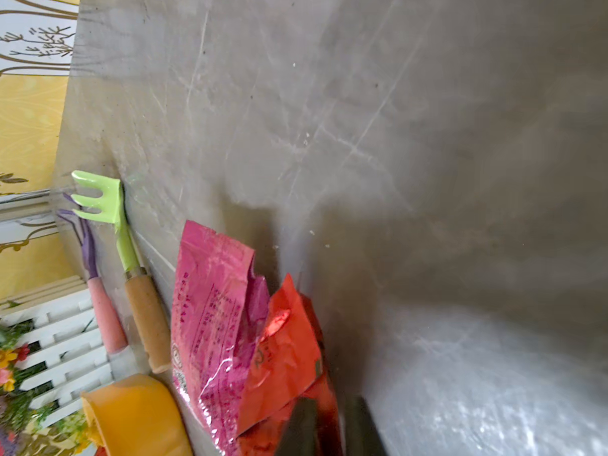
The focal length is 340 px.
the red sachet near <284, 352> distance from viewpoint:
116 mm
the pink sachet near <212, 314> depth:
163 mm
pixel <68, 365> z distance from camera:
628 mm
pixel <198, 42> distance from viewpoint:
183 mm
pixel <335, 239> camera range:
136 mm
